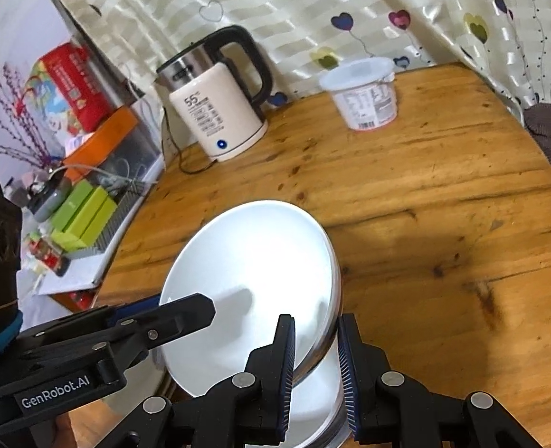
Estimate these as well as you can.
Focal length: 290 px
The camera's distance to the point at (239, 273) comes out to 19.0 cm.
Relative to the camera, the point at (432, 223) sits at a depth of 25.9 cm.
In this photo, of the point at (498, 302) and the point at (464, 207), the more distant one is the point at (464, 207).
